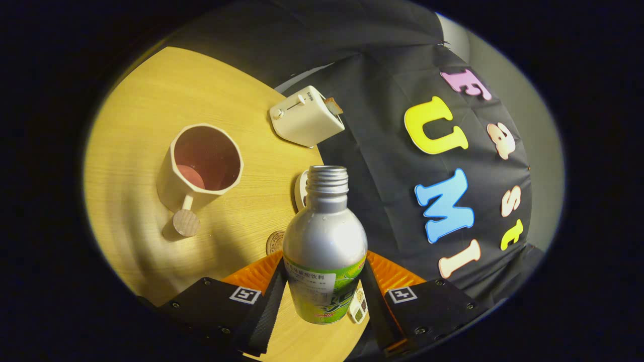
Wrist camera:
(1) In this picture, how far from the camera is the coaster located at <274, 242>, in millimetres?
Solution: 260 mm
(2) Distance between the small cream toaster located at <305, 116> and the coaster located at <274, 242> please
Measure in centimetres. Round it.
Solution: 35 cm
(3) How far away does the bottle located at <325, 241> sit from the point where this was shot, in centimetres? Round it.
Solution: 9 cm
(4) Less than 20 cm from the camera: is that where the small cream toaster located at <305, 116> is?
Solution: no
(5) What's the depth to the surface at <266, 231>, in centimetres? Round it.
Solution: 26 cm
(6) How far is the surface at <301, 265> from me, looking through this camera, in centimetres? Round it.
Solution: 10 cm
